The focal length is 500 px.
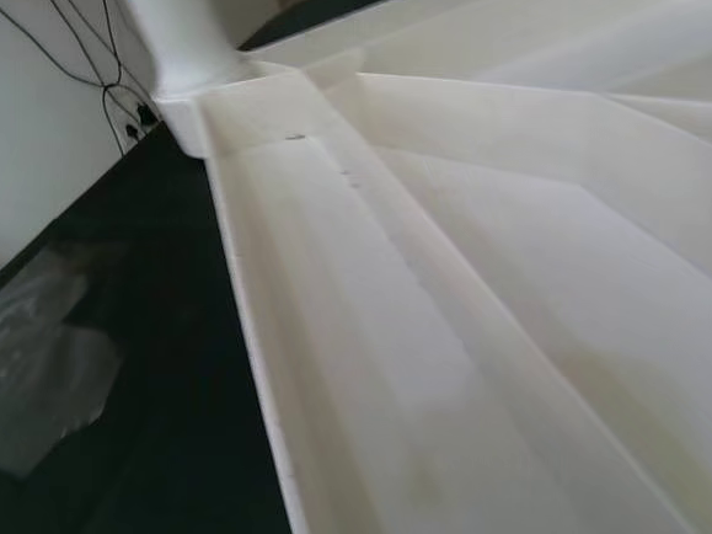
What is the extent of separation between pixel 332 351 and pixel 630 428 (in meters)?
0.061

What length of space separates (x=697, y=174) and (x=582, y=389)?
2.25 inches

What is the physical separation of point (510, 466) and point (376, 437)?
0.025 meters

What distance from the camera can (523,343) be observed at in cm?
10.3

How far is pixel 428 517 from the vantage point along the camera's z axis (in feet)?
0.279

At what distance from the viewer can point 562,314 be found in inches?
4.24

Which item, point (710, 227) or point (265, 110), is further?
point (265, 110)

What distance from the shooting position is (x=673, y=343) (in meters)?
0.100

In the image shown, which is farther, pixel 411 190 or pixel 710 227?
pixel 411 190

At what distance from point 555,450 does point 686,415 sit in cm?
2.5

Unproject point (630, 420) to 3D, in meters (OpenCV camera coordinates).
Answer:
(0.050, 0.028, 0.090)

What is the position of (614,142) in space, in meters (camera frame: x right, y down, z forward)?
(0.063, -0.030, 0.122)

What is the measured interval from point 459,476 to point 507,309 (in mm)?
38

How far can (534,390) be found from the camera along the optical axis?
9.5cm

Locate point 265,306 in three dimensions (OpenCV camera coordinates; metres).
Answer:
(-0.021, 0.009, 0.114)

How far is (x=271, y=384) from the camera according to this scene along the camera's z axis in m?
0.097

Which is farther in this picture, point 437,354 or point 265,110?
point 265,110

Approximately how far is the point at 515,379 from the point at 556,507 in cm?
2.3

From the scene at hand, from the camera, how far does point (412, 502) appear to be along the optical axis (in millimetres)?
87

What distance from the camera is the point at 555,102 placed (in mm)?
130

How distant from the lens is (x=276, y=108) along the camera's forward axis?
186 mm
